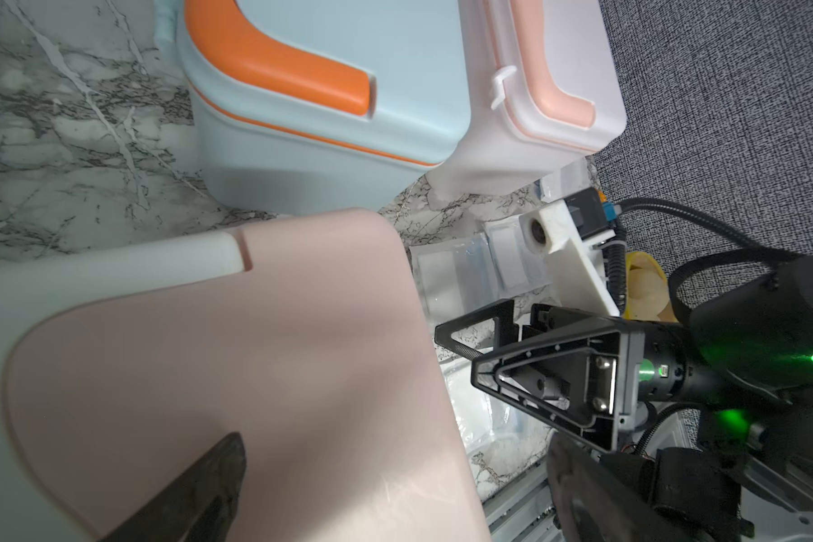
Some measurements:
side-to-side offset of the white latch from fingertips 8.9cm to the right
Relative to the gripper, how far over to the left or right is the lid at <348, 72>? 1.9cm to the left
In the wrist-mounted camera's frame, is an up or a down shift needed to point at the white latch? Up
